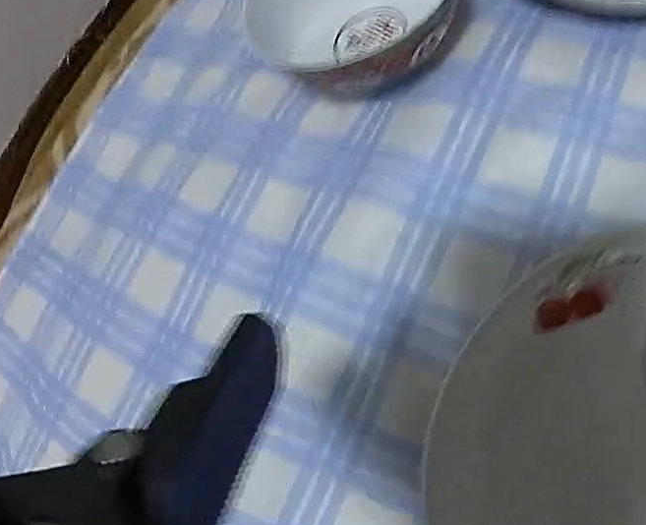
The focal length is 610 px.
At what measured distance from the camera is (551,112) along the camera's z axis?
25.8cm

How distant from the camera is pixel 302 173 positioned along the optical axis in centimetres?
29.7

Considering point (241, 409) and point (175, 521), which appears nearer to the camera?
point (175, 521)

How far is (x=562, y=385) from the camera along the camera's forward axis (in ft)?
0.681

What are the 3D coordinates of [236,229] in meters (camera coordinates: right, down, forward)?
(-0.043, -0.015, 0.301)

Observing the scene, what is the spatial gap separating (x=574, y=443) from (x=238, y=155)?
0.714ft

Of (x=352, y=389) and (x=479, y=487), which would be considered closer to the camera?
(x=479, y=487)

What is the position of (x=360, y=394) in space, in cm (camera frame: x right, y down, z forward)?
(1.4, 5.5, 24.7)

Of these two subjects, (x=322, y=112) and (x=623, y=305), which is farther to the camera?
(x=322, y=112)

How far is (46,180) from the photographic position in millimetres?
405

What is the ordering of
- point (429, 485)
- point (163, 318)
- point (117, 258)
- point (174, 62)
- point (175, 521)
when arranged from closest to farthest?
point (175, 521) < point (429, 485) < point (163, 318) < point (117, 258) < point (174, 62)

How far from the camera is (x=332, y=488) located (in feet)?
0.779

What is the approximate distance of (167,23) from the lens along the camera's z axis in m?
0.414

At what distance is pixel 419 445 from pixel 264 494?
0.070 m

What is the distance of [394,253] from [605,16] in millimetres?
166

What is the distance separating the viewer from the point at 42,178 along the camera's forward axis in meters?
0.412

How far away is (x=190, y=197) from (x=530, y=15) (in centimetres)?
20.6

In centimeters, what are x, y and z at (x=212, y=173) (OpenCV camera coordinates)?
(-6.0, -4.6, 32.2)

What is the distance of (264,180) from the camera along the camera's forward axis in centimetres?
30.6

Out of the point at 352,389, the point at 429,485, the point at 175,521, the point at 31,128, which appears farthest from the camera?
the point at 31,128

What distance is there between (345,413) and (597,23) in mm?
226

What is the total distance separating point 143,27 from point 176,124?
0.145 metres

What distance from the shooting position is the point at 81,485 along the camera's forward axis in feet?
0.242
